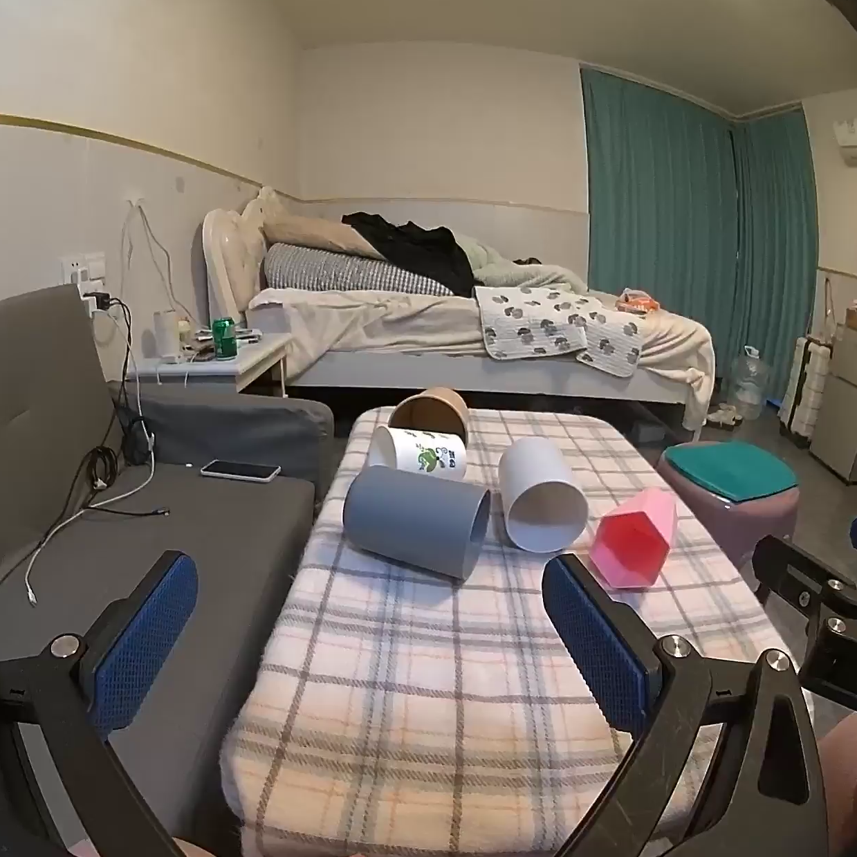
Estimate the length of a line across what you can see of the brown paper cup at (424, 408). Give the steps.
Actual span ≈ 7.6 cm
Edges: (399, 403), (468, 417)
Span in pixels = √((468 - 399)² + (417 - 403)²) = 70 px
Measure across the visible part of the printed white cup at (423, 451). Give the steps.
Actual span ≈ 9.6 cm
Edges: (370, 443), (466, 459)
Span in pixels = √((466 - 370)² + (459 - 443)²) = 97 px
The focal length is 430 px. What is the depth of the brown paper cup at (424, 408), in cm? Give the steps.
Depth = focal length × actual span / span in pixels = 430 × 7.6 / 70 = 46.7 cm
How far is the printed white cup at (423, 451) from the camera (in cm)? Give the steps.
Depth = focal length × actual span / span in pixels = 430 × 9.6 / 97 = 42.6 cm
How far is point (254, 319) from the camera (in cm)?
158.2
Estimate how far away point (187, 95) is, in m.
1.129
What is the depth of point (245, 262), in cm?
159.0
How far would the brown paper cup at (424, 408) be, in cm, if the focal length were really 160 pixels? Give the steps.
Depth = focal length × actual span / span in pixels = 160 × 7.6 / 70 = 17.4 cm
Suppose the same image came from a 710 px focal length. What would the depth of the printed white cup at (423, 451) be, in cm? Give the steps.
Depth = focal length × actual span / span in pixels = 710 × 9.6 / 97 = 70.3 cm
